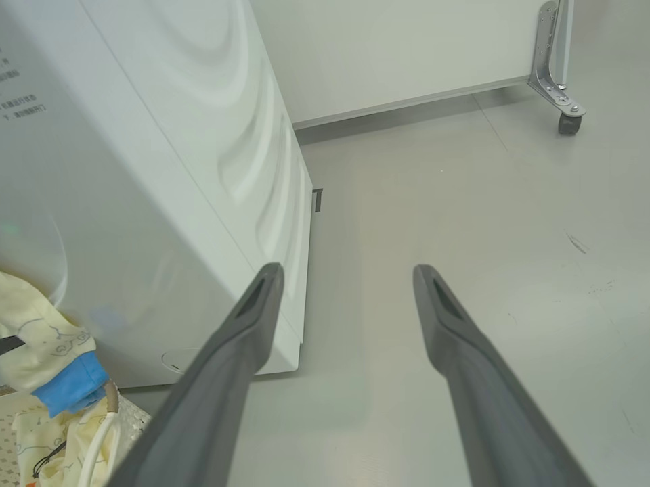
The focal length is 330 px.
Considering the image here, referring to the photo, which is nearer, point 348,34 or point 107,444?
point 107,444

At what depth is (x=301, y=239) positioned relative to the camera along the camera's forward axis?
58.8 centimetres

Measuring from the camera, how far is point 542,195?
59.4 centimetres

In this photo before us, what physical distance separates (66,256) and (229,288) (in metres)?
0.133

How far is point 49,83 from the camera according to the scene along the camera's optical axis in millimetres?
174

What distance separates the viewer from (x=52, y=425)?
0.417 metres

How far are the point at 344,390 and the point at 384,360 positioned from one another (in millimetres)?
67

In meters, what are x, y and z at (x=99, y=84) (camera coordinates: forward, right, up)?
(0.196, -0.134, 0.094)

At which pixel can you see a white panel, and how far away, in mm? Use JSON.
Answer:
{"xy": [410, 54], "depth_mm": 720}

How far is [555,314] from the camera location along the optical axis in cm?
44.4

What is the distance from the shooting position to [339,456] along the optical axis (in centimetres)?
39.4

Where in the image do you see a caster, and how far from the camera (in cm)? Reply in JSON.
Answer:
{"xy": [569, 124], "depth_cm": 67.4}

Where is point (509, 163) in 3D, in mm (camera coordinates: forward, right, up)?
(672, 378, 166)

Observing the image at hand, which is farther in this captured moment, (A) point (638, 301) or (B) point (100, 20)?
(A) point (638, 301)

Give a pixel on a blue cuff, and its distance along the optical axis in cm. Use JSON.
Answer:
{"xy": [68, 385], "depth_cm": 35.0}

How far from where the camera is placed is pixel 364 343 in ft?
1.592

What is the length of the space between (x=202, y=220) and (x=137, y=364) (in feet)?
0.860

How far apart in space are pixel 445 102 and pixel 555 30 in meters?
0.282

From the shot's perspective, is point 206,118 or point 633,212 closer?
point 206,118

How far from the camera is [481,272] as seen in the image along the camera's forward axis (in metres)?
0.517
